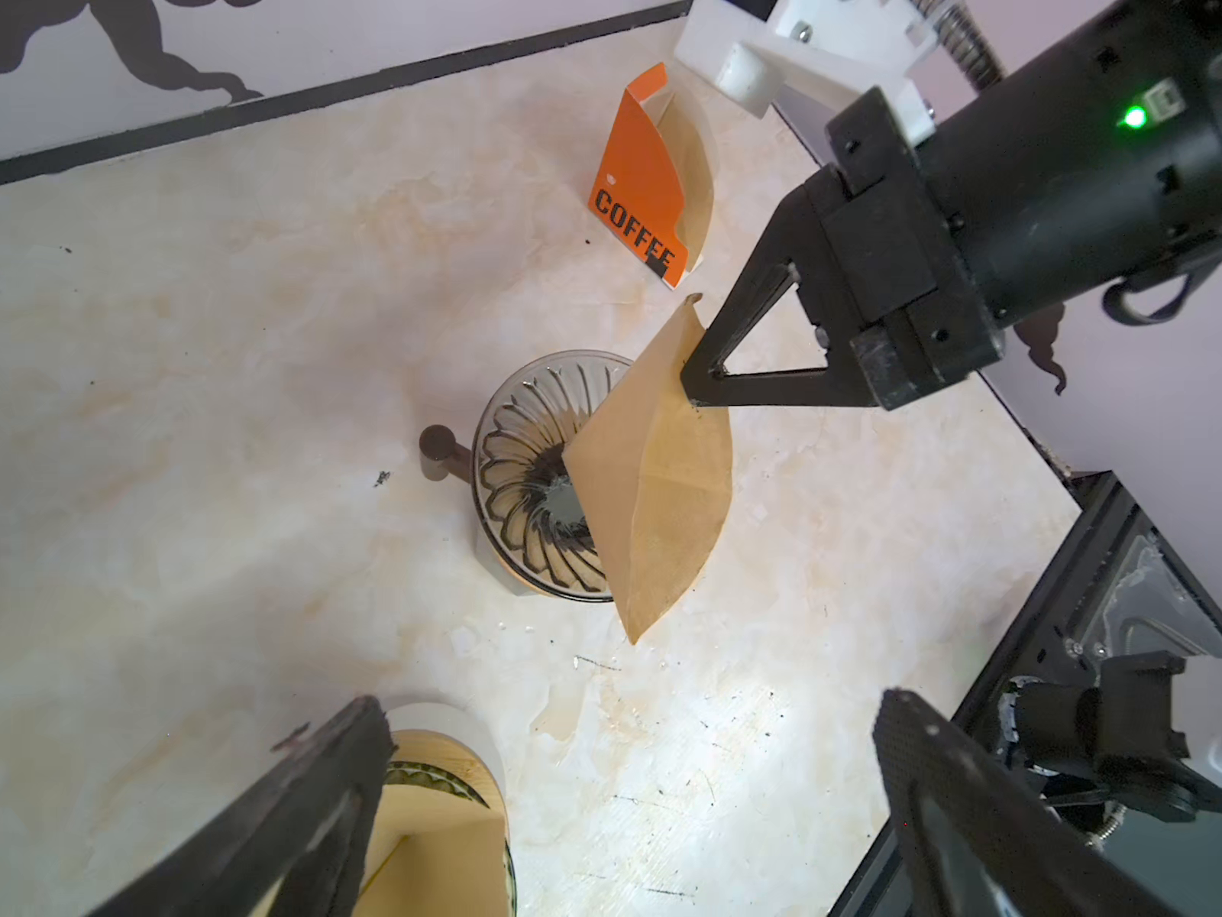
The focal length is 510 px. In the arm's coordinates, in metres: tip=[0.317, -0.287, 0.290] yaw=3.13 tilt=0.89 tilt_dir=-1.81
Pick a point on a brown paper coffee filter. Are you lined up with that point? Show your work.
Brown paper coffee filter: at (649, 456)
Going straight down, the gripper lands at: (509, 685)
Error right in the picture ≈ 0.033 m
Error up in the picture ≈ 0.082 m
Picture right, in the arm's axes = (cos(yaw), sin(yaw)) = (cos(3.13), sin(3.13)) = (-1.000, 0.012)
Picture up, in the arm's axes = (-sin(yaw), cos(yaw)) = (-0.012, -1.000)
Move = error right × picture right + error up × picture up = 0.033 × (-1.000, 0.012) + 0.082 × (-0.012, -1.000) = (-0.034, -0.082) m
Goal = tip + move = (0.317, -0.287) + (-0.034, -0.082) = (0.283, -0.369) m
Distance to move = √((-0.034)² + (-0.082)²) = 0.089 m
Lined up (within 0.02 m)? 0.089 ≥ 0.02, so no
